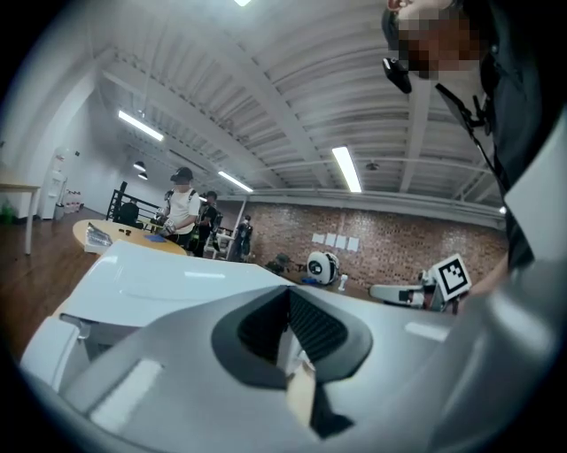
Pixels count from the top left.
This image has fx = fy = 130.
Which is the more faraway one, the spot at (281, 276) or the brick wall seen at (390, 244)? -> brick wall seen at (390, 244)
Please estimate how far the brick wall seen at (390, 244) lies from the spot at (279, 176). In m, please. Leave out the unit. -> 3.32
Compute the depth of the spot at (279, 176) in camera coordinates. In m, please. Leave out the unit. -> 3.81
